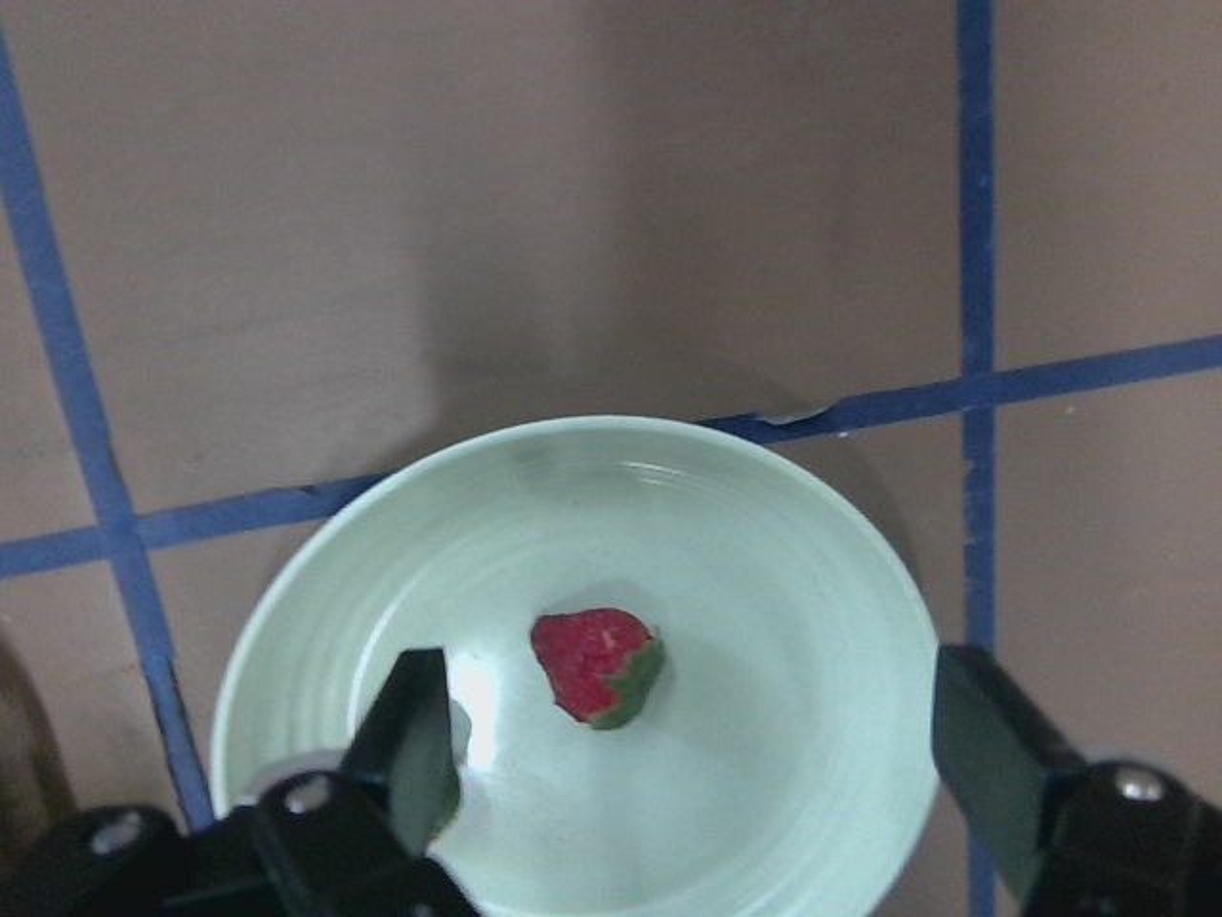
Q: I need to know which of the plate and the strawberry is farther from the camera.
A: the plate
